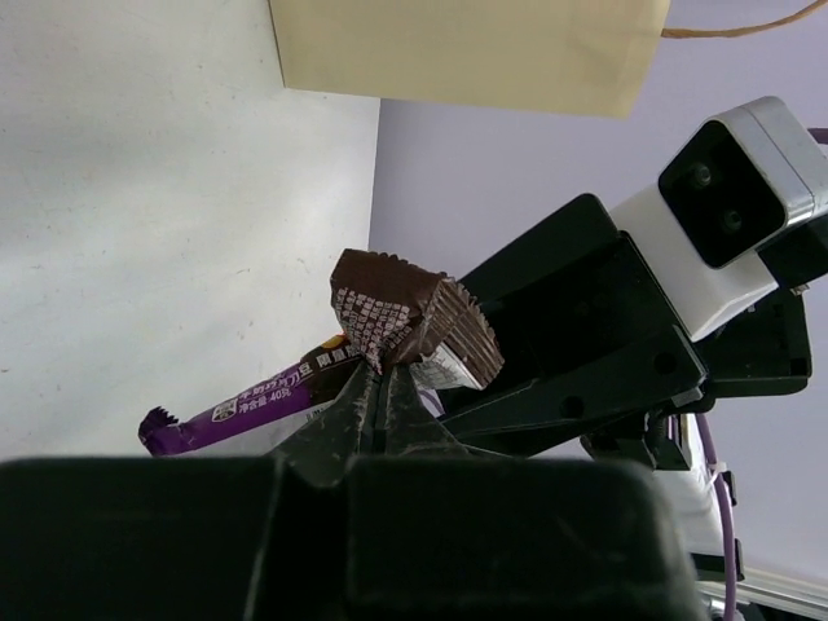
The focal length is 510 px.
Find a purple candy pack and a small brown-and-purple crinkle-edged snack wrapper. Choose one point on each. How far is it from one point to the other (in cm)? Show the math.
Purple candy pack: at (246, 426), depth ~ 16.2 cm
Small brown-and-purple crinkle-edged snack wrapper: at (406, 313), depth ~ 14.4 cm
Gap across the image ~ 6.3 cm
Depth gap = 16.2 - 14.4 = 1.8 cm
Distance = sqrt(gap across the image**2 + depth gap**2) = sqrt(6.3**2 + 1.8**2) = 6.6 cm
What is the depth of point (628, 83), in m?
0.334
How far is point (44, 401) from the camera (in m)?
0.245
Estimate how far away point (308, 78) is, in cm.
40.5
